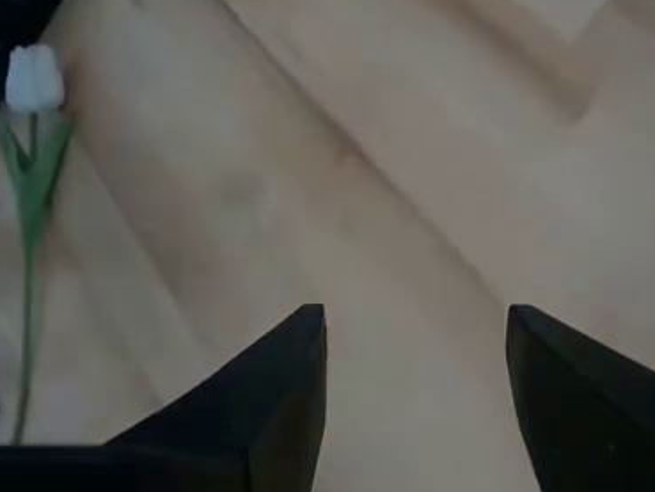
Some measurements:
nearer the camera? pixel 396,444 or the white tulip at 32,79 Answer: pixel 396,444
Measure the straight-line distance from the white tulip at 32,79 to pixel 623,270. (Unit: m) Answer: 0.365 m
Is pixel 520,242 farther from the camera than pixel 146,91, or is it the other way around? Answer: pixel 146,91
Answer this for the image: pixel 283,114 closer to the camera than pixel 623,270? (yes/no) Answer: no
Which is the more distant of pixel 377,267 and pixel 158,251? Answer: pixel 158,251
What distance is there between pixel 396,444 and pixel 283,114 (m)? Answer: 0.171 m
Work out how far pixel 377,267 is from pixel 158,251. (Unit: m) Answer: 0.144 m
